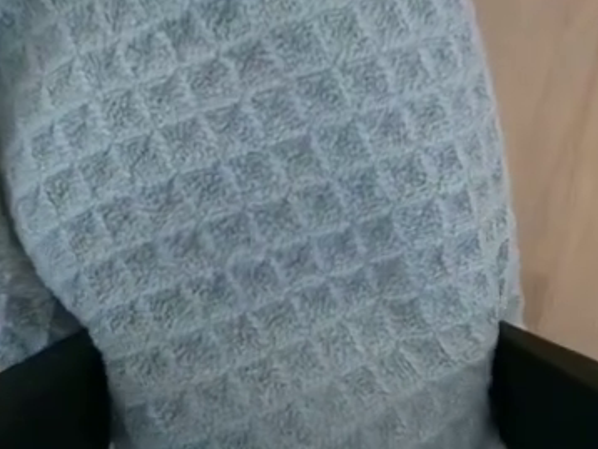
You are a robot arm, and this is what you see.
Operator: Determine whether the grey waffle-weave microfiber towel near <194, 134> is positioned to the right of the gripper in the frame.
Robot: No.
